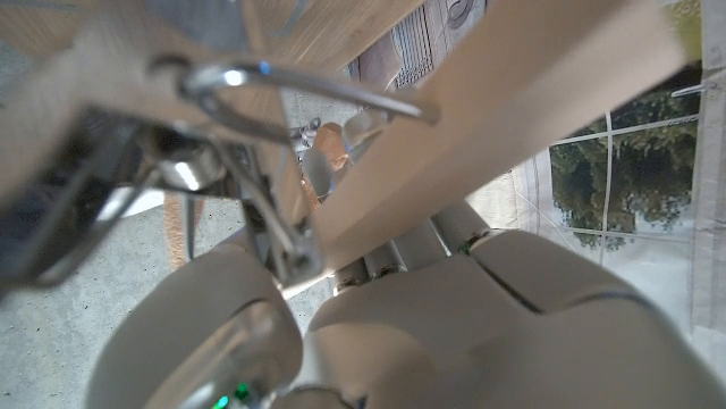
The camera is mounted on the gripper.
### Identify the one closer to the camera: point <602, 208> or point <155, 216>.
Point <602, 208>

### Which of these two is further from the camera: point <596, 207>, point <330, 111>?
Point <330, 111>

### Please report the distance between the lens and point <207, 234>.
0.729 m

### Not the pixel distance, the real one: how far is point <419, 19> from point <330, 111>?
0.400 m

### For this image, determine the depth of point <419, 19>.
0.600 m

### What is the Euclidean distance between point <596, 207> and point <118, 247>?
0.992 m

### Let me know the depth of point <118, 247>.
0.635 m

